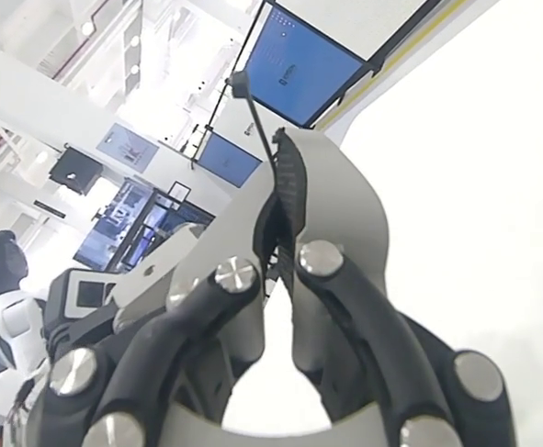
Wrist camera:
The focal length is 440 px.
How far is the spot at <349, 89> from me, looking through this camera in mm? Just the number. 3458
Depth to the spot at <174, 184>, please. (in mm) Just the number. 4994
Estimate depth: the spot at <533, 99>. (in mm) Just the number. 309
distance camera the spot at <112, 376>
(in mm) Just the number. 76
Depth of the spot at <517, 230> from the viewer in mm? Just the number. 268
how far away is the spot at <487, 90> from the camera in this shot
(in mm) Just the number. 374
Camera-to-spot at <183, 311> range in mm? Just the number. 86
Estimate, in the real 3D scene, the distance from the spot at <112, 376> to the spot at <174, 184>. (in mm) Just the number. 5062
